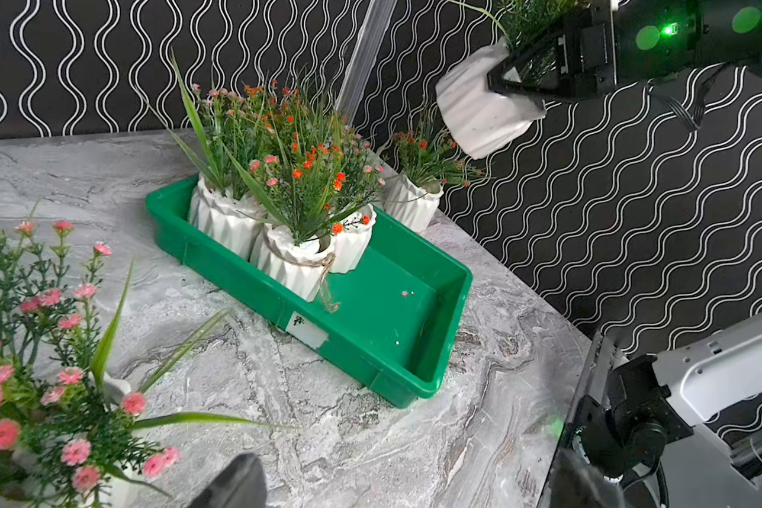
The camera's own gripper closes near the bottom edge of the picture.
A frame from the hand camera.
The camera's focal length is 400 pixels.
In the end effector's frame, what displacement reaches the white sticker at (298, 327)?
left: 0.126 m; down: 0.182 m; forward: 0.300 m
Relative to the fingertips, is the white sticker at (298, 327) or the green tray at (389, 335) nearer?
the white sticker
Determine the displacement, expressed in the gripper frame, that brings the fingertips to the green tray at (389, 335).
left: 0.028 m; down: 0.243 m; forward: 0.365 m
